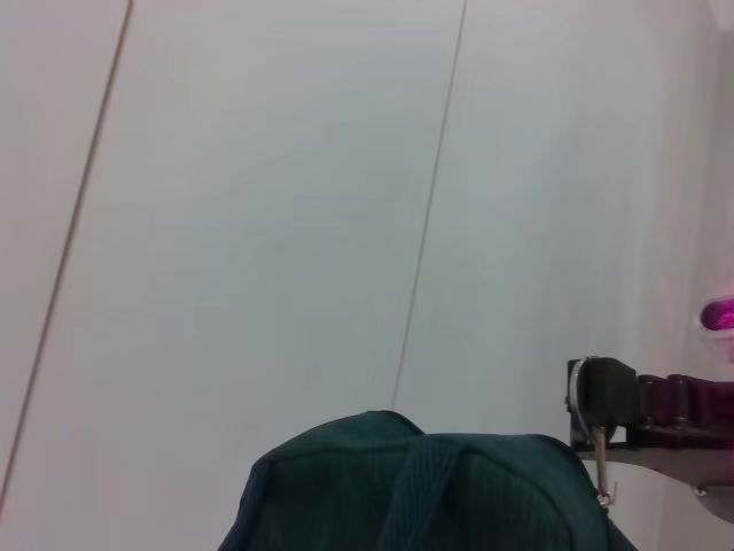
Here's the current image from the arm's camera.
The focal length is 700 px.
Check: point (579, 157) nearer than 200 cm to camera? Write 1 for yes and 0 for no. 1
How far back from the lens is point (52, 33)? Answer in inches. 15.9
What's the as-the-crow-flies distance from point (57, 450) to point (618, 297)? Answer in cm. 89.7
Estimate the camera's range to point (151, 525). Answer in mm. 488
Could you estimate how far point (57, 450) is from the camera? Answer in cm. 43.1
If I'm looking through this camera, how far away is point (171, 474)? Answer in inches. 19.5
